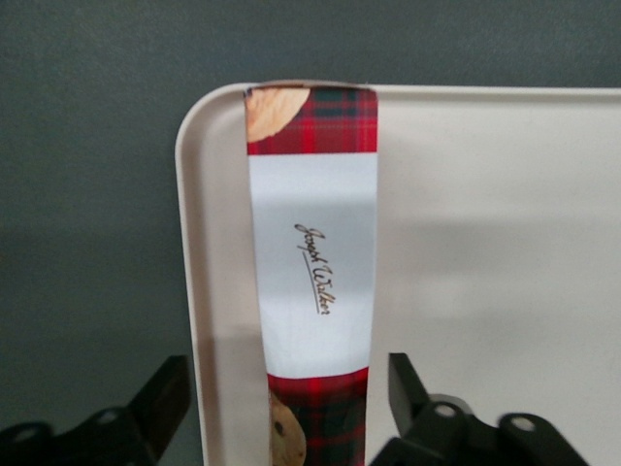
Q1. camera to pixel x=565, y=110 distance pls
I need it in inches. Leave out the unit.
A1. 7.9

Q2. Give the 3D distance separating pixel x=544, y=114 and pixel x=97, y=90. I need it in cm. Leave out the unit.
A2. 22.8

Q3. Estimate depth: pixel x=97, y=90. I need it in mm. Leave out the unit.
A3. 179

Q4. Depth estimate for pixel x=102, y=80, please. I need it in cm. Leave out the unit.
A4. 17.9

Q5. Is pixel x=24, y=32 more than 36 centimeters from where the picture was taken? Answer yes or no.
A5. no

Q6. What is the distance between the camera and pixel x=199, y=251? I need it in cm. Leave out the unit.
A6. 19.6

